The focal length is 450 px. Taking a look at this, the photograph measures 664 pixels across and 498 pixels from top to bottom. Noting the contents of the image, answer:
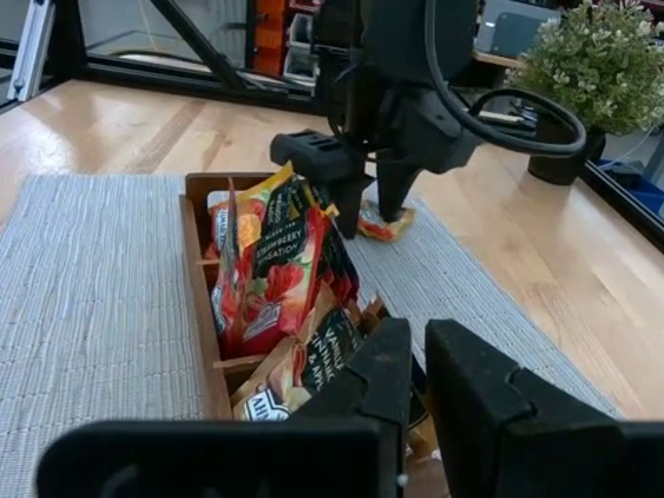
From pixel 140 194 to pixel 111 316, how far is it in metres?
0.156

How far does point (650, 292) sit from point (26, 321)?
483 mm

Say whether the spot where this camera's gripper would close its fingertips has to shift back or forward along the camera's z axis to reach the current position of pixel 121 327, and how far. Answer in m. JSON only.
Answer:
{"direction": "forward", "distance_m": 0.173}

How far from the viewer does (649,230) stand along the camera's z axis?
0.480 metres

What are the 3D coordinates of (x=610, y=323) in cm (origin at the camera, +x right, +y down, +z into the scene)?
(22.5, 6.0, 34.2)

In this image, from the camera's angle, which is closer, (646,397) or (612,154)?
(646,397)

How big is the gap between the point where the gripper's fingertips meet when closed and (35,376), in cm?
22.5

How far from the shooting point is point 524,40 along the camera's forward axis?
1.859 meters

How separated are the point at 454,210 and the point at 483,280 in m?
0.122

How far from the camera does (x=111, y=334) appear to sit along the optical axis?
0.275 meters

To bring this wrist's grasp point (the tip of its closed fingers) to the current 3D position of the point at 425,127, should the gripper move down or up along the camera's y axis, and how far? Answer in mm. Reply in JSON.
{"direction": "up", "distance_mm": 103}

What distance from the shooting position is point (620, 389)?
0.928 ft

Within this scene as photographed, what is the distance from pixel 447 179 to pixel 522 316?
244 millimetres

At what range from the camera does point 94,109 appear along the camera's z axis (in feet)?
1.832

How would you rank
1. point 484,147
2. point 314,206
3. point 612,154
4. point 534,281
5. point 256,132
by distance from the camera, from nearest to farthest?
point 314,206
point 534,281
point 256,132
point 484,147
point 612,154

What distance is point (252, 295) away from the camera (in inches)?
8.72

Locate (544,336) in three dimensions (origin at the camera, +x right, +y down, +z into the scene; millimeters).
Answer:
(157, 65, 318)

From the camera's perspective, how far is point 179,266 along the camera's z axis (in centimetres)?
33.5

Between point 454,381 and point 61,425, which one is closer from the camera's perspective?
point 454,381

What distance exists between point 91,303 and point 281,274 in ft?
0.491

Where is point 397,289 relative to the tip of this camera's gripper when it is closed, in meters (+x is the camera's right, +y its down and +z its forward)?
(0.030, 0.012, 0.236)

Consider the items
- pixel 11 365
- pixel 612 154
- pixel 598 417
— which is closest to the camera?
pixel 598 417

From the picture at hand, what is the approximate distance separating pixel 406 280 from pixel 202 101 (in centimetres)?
43.5

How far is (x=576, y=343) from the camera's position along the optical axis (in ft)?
1.037

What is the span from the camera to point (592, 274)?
0.400 m

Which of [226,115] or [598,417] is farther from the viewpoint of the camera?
[226,115]

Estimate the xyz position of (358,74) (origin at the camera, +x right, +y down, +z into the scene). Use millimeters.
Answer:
(20, -122, 315)
